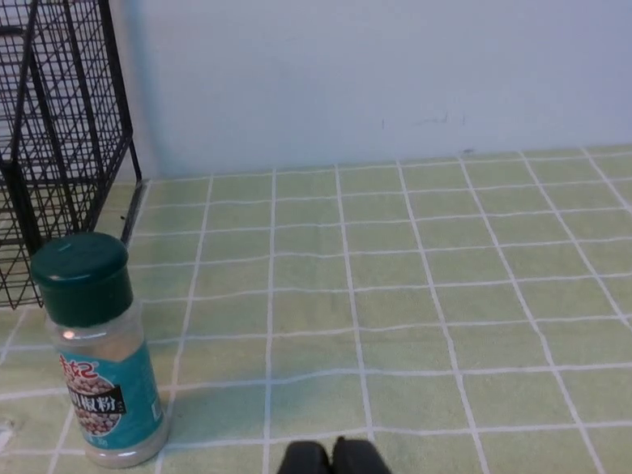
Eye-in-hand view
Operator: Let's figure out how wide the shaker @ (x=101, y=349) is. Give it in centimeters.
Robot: 3.5 cm
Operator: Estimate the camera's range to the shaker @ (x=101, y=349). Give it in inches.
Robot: 11.6 in
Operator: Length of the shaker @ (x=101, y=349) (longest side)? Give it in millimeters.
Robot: 107 mm
